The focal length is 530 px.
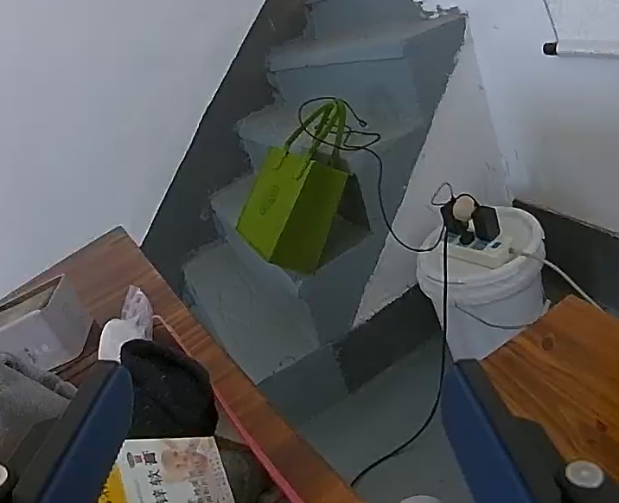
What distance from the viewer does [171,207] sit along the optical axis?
6.458ft

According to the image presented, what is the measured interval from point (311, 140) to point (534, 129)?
1.793 feet

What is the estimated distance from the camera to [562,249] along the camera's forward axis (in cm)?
127.2

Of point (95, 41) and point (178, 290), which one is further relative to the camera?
point (178, 290)

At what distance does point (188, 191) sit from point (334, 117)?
3.015 ft

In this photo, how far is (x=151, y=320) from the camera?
306 mm

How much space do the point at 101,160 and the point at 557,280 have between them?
1556 mm

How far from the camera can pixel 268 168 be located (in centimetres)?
133.6

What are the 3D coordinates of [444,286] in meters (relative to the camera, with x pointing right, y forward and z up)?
(0.275, 1.056, -0.071)

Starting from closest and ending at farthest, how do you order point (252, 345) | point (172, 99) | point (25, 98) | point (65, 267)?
1. point (65, 267)
2. point (252, 345)
3. point (25, 98)
4. point (172, 99)

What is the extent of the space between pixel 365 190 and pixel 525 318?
465 mm

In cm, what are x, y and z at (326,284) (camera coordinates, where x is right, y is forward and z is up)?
(4.0, 124.4, -7.7)

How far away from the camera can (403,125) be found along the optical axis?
1237mm

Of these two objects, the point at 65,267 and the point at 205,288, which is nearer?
the point at 65,267

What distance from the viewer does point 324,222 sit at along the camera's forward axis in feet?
3.88

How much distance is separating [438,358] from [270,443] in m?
1.14

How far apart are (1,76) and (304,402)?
1474 millimetres

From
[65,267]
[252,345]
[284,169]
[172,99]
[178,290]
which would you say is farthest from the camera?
[178,290]

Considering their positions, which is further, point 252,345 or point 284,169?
point 252,345

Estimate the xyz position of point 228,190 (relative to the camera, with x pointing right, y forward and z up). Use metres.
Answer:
(-0.308, 2.004, 0.230)

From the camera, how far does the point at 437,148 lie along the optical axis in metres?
1.25

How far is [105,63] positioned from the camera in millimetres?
1705

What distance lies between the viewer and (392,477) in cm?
110.1
